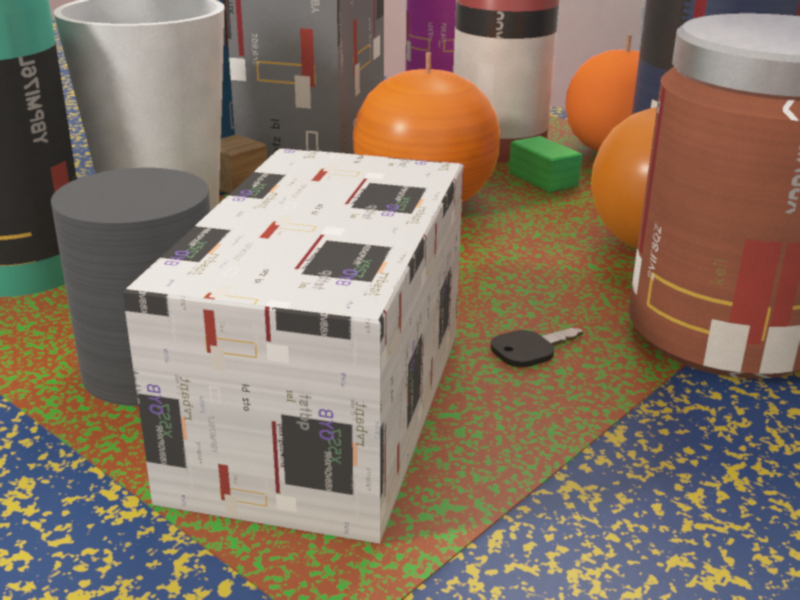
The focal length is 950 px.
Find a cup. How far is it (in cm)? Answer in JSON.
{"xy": [148, 82], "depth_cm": 41.3}
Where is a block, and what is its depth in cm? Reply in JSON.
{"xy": [545, 164], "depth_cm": 53.2}
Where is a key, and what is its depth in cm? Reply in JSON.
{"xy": [529, 346], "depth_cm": 37.7}
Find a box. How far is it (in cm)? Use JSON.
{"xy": [299, 341], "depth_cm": 25.3}
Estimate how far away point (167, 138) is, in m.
0.43
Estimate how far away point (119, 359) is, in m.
0.33
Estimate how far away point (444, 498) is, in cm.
29.8
